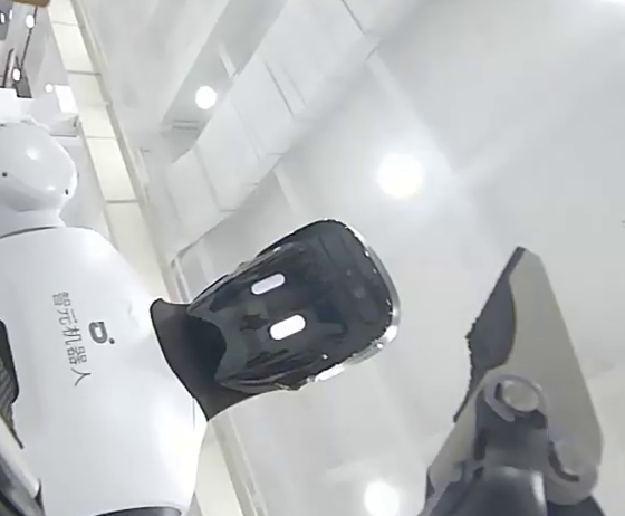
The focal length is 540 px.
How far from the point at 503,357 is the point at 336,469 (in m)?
5.592

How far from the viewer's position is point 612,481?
369.7 cm

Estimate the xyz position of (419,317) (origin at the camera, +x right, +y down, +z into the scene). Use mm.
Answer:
(926, 521, 4948)

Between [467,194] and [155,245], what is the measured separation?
3689mm

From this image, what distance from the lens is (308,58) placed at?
5071mm

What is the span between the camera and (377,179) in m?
5.112

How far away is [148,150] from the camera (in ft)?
21.506

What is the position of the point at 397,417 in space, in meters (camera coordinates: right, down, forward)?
(0.739, 1.398, 4.952)

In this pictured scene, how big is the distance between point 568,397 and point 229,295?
51.0 cm

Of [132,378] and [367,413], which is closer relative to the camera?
[132,378]

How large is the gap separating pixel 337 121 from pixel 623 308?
283.1 centimetres

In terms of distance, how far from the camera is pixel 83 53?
6486 millimetres

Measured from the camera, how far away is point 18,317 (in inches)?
15.27

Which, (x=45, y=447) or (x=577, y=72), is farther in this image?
(x=577, y=72)

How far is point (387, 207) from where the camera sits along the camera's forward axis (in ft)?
16.677

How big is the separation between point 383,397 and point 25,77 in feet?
20.172

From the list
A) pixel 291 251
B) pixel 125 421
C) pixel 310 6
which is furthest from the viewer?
pixel 310 6

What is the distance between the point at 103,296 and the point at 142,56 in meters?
6.904

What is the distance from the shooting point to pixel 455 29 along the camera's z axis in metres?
4.531

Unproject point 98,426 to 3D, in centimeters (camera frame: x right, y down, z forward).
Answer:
(-15.9, 12.7, 38.7)

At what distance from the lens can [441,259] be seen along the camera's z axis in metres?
4.806

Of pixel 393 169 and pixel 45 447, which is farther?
pixel 393 169

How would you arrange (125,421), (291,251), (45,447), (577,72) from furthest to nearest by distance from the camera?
(577,72) → (291,251) → (125,421) → (45,447)
